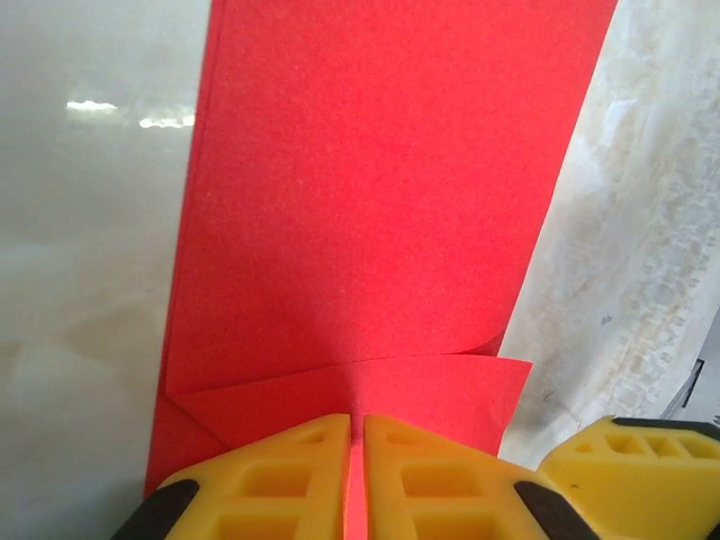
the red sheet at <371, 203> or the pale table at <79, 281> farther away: The red sheet.
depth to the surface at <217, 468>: 0.07 meters.
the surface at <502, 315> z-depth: 0.12 meters.
